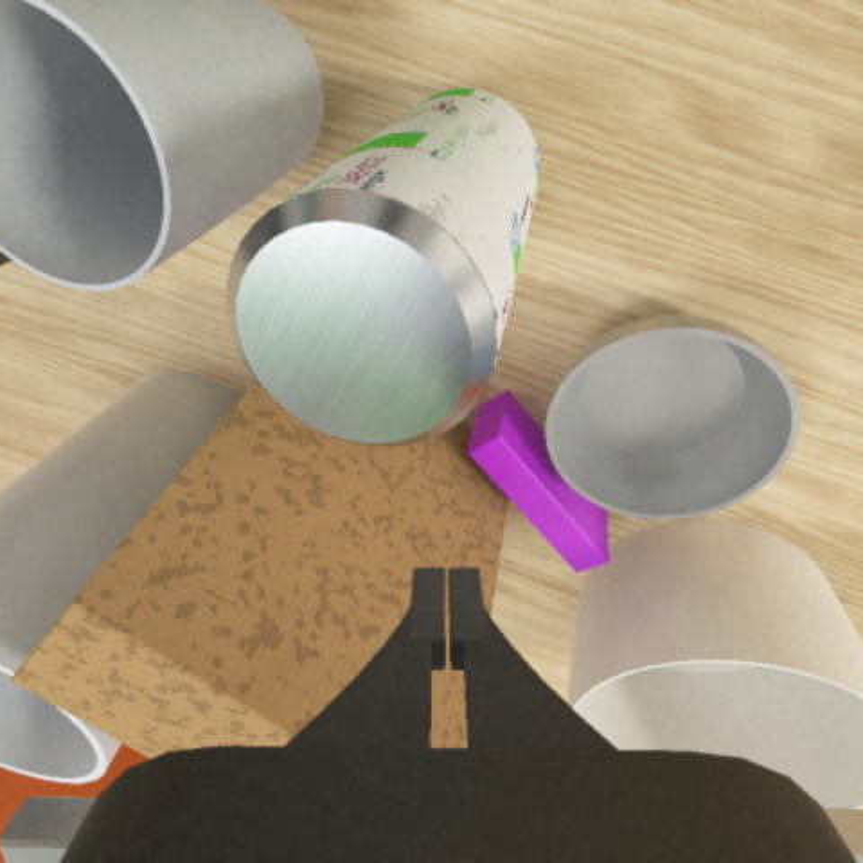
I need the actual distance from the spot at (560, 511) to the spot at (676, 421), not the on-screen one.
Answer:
About 6.2 centimetres
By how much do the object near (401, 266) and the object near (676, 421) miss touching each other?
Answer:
About 4.7 centimetres
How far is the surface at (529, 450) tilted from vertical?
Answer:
About 0 degrees
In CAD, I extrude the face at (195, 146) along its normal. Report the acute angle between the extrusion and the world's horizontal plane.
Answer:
About 0 degrees
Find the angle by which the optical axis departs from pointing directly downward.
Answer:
About 38 degrees
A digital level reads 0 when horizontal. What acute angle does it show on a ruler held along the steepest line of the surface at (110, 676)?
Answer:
About 0 degrees
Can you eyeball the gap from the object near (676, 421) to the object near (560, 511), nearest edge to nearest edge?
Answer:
About 0.7 centimetres
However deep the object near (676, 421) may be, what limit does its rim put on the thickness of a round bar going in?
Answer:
About 8.3 centimetres
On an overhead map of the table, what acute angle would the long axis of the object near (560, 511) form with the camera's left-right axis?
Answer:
About 50 degrees
